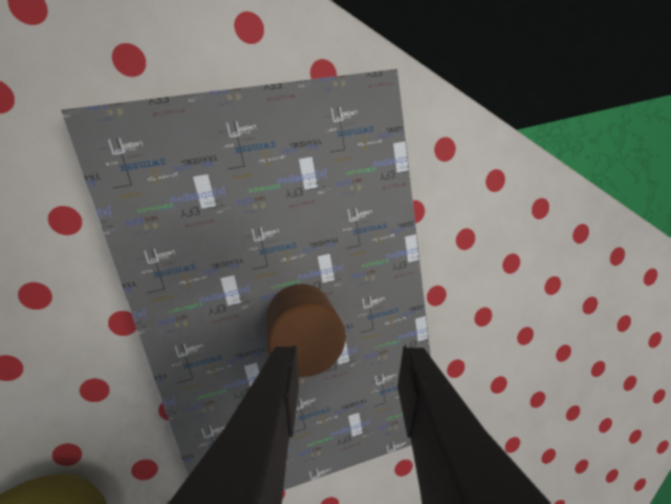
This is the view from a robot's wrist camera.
Of the cylinder located at (306,328) and point (207,435), the one farther from the camera is point (207,435).
Point (262,212) has a depth from the camera of 18 cm.
Seen from the camera, point (276,275) lies at a depth of 18 cm.
The scene depth at the book located at (259,230) is 18 cm.
Relative to the camera, point (336,368) sits at a depth of 20 cm.
The scene depth at point (516,32) is 50 cm.
The scene depth at point (590,265) is 25 cm.
Point (458,254) is at a depth of 22 cm.
